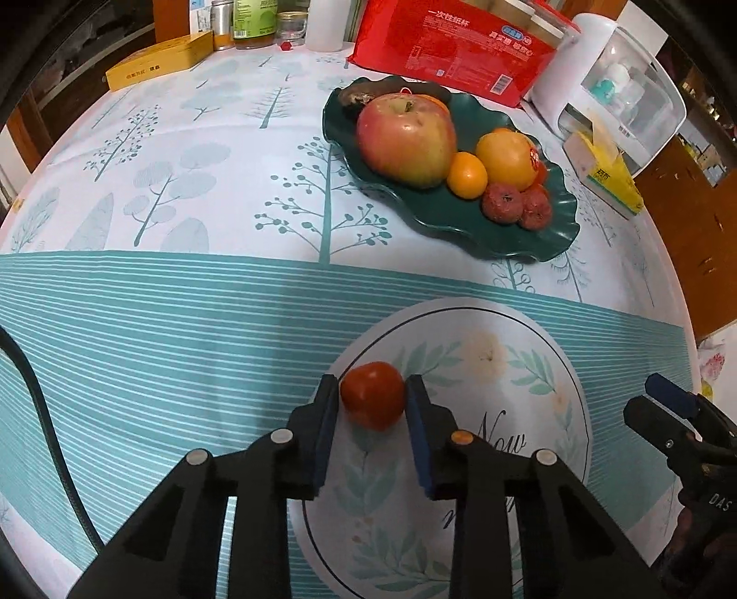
Estimate how far from the lens point <332, 171> is. A rough figure will do.
Answer:
Roughly 7 inches.
Which has more distance from the camera: point <209, 412> or point <361, 300>?
Answer:
Point <361, 300>.
Estimate the camera's range to point <498, 226>. A rough figure will do.
Answer:
Roughly 7 inches.
Between point <509, 276> and point <537, 430>, which is at greater depth?
Answer:
Point <509, 276>.
Is point <545, 302> less than 20 inches out from the lens? Reply YES or NO.
Answer:
YES.
